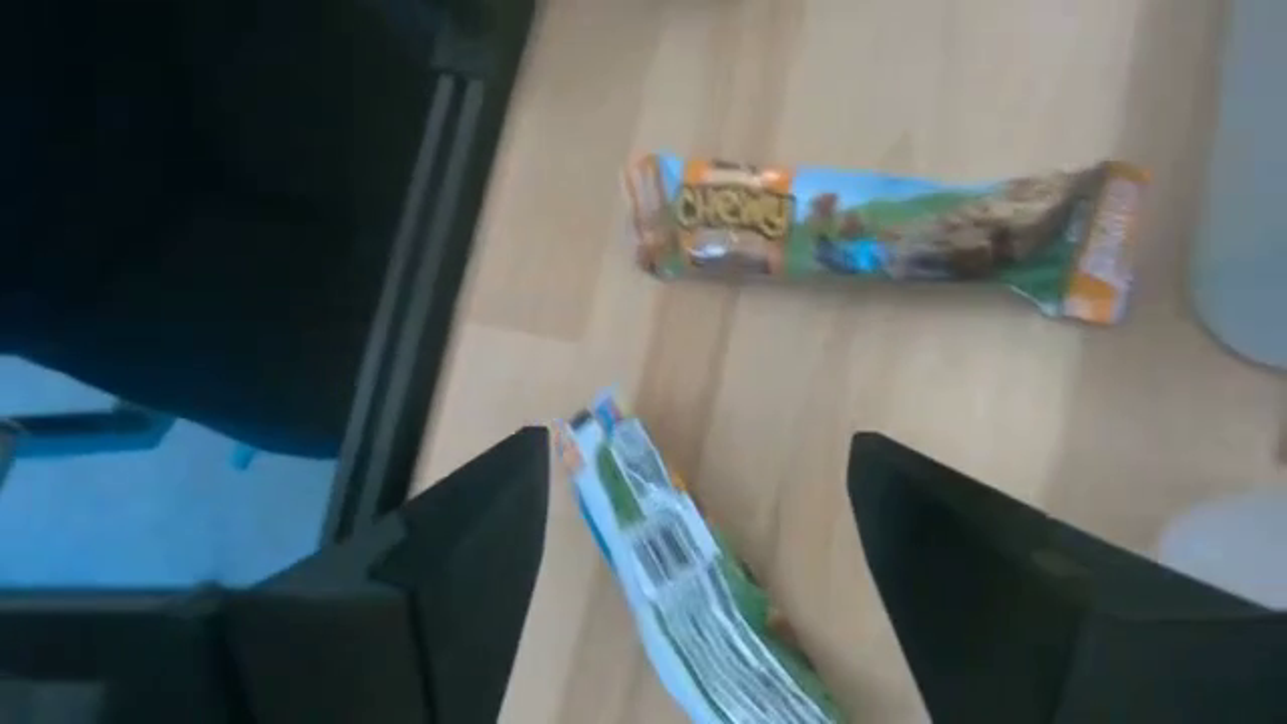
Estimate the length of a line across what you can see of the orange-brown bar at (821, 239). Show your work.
True size ≈ 12.6 cm
Edges: (635, 237), (1126, 243)
Size in the image = √((1126 − 635)² + (243 − 237)²) = 491 px
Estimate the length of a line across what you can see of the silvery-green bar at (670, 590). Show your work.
True size ≈ 3.1 cm
Edges: (634, 615), (729, 552)
Size in the image = √((729 − 634)² + (615 − 552)²) = 114 px
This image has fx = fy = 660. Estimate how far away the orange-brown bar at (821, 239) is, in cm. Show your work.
Depth = focal length × true size ÷ size in the image = 660 × 12.6 ÷ 491 = 16.9 cm
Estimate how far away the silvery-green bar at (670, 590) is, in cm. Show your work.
Depth = focal length × true size ÷ size in the image = 660 × 3.1 ÷ 114 = 17.9 cm
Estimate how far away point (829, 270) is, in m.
0.178
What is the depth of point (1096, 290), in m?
0.166
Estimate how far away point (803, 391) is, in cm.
19.0
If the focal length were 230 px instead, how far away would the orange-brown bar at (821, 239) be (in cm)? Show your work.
Depth = focal length × true size ÷ size in the image = 230 × 12.6 ÷ 491 = 5.9 cm
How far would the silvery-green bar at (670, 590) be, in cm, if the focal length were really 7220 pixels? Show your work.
Depth = focal length × true size ÷ size in the image = 7220 × 3.1 ÷ 114 = 196.3 cm
